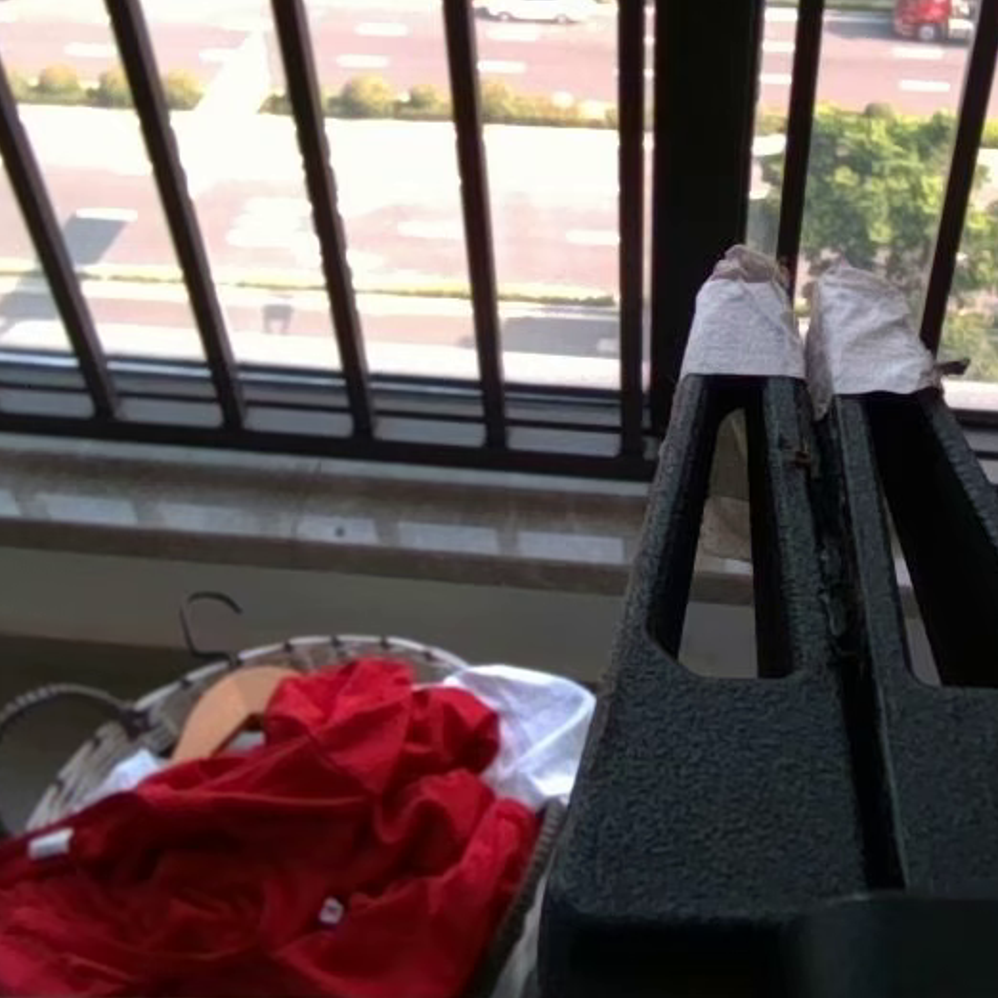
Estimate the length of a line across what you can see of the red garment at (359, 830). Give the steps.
Physical size ≈ 27.0 cm
Opposite edges: (57, 827), (533, 832)
Size in the image = sqrt((533 - 57)^2 + (832 - 827)^2) = 476 px
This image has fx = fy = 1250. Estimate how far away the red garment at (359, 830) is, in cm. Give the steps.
Distance from the camera = focal length * physical size / size in the image = 1250 * 27.0 / 476 = 70.9 cm
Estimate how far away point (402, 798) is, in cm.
73.8
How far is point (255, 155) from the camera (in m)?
1.093
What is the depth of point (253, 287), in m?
1.200
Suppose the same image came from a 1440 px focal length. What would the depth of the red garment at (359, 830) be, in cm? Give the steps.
Distance from the camera = focal length * physical size / size in the image = 1440 * 27.0 / 476 = 81.7 cm
